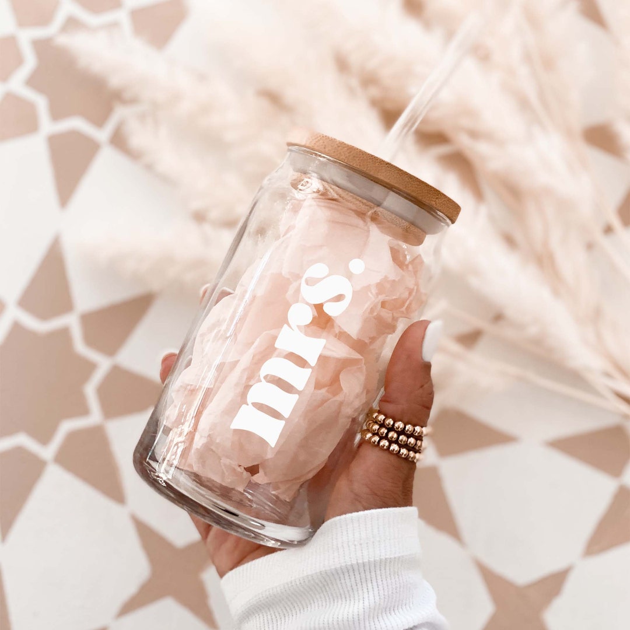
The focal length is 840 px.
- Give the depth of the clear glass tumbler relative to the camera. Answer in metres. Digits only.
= 0.275
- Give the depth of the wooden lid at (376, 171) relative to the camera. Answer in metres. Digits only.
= 0.280
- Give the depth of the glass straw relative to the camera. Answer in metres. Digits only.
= 0.311
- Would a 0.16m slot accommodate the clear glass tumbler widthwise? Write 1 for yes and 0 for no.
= 1
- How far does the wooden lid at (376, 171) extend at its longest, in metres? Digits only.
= 0.062
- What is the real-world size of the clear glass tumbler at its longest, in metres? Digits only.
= 0.134
